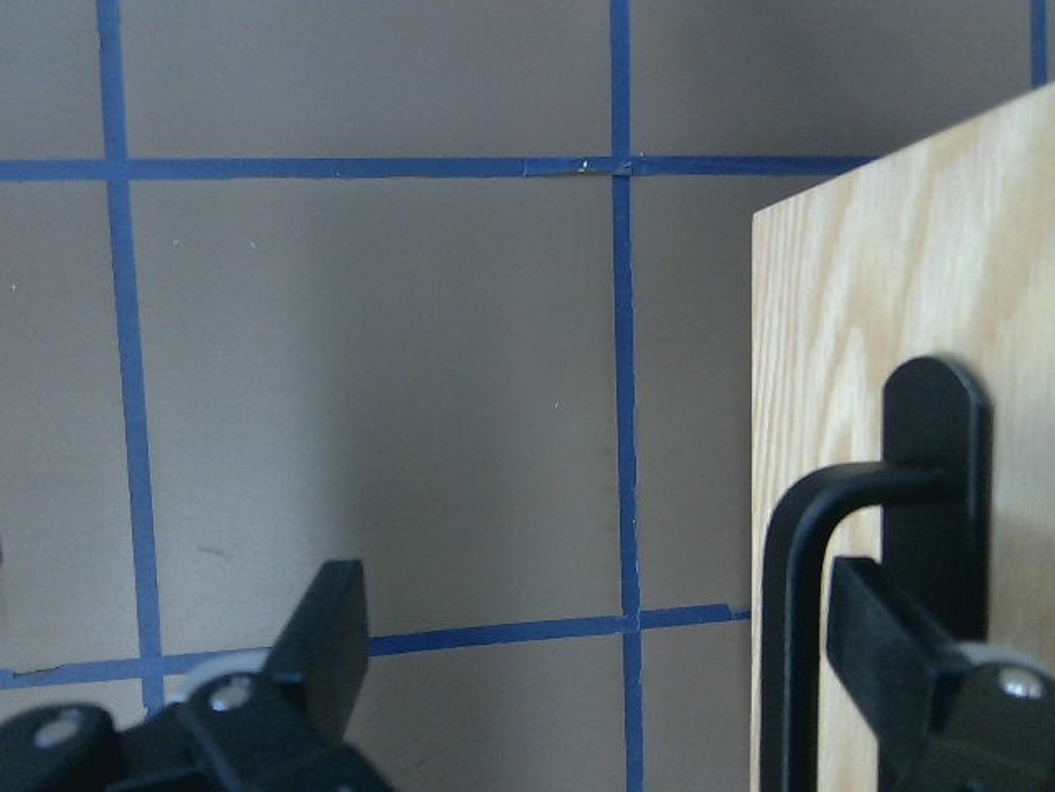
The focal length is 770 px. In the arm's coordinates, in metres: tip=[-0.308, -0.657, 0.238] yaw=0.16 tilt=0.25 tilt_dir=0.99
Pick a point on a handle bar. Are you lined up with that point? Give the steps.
Handle bar: at (790, 629)
Where the gripper would land: (497, 458)
Gap right in the picture ~ 0.034 m
Gap up in the picture ~ -0.005 m
Picture right, in the arm's axes = (cos(yaw), sin(yaw)) = (cos(0.16), sin(0.16)) = (0.987, 0.159)
Picture up, in the arm's axes = (-sin(yaw), cos(yaw)) = (-0.159, 0.987)
Move = gap right * picture right + gap up * picture up = 0.034 * (0.987, 0.159) + (-0.005) * (-0.159, 0.987) = (0.034, 0.000) m
Goal = tip + move = (-0.308, -0.657) + (0.034, 0.000) = (-0.274, -0.657) m
Length of the move = sqrt(0.034**2 + 0.000**2) = 0.034 m
Lined up (within 0.02 m)? 0.034 >= 0.02, so no
